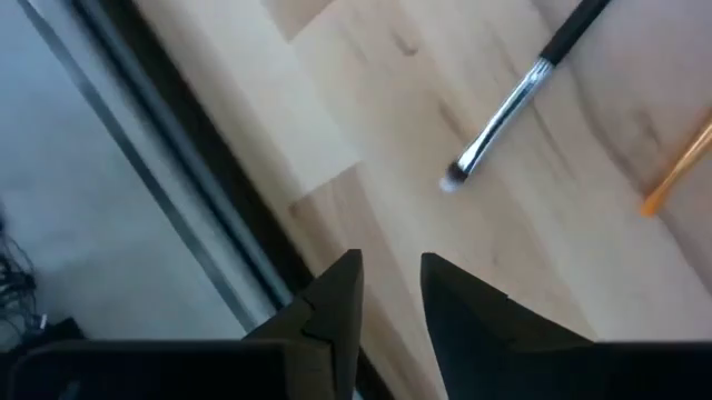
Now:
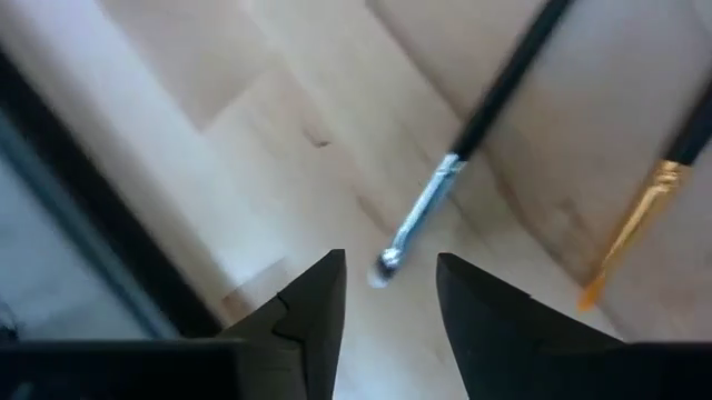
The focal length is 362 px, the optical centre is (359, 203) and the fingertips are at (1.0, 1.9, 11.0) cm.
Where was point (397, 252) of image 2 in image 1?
[473, 159]
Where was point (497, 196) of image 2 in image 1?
[576, 108]
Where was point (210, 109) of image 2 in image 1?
[303, 17]
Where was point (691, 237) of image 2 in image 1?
out of view
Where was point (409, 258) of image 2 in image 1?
[483, 167]
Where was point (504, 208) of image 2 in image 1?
[580, 120]
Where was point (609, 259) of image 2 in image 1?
[676, 171]
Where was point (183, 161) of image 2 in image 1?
[267, 70]
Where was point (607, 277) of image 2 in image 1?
[670, 188]
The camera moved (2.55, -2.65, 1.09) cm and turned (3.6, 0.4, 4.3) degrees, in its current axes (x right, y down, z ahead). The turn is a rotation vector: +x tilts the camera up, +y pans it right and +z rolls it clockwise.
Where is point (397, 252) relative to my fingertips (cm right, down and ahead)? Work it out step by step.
Match in image 1: (473, 159)
Lens distortion: small
Corrected for the turn = (473, 159) rotated by (-3.6, -0.4, -4.3) degrees = (467, 174)
Parallax in y = 174 - 252 = -78 px
Pixels from centre = 174 - 203 = -29 px
Depth = (focal length · move down - pixels from centre · move ahead) / parallax = (362 · (-2.65) - (-29) · 1.09) / (-78) = (-959.3 - (-31.61)) / (-78) = -927.69 / (-78) = 11.9 cm
Right of the camera = (x - centre x) · depth / focal length = (397 - 359) · 11.9 / 362 = 1.2 cm
Down from the camera = (y - centre y) · depth / focal length = (252 - 203) · 11.9 / 362 = 1.6 cm
From the fingertips = (right, down, depth) - fingertips = (1.2, 1.6, 11.9) - (1.0, 1.9, 11.0) = (0.2, -0.3, 0.9) cm
Between the fingers? maybe
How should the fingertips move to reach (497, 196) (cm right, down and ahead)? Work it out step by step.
Match in image 1: (576, 108)
Lens distortion: small
Corrected for the turn = (576, 108) rotated by (-3.6, -0.4, -4.3) degrees = (563, 117)
Parallax in y = 117 - 196 = -79 px
Pixels from centre = 117 - 203 = -86 px
Depth = (focal length · move down - pixels from centre · move ahead) / parallax = (362 · (-2.65) - (-86) · 1.09) / (-79) = (-959.3 - (-93.74)) / (-79) = -865.56 / (-79) = 11.0 cm
Right of the camera = (x - centre x) · depth / focal length = (497 - 359) · 11.0 / 362 = 4.2 cm
Down from the camera = (y - centre y) · depth / focal length = (196 - 203) · 11.0 / 362 = -0.2 cm
From the fingertips = (right, down, depth) - fingertips = (4.2, -0.2, 11.0) - (1.0, 1.9, 11.0) = (3.2, -2.1, 0.0) cm
Between the fingers? no
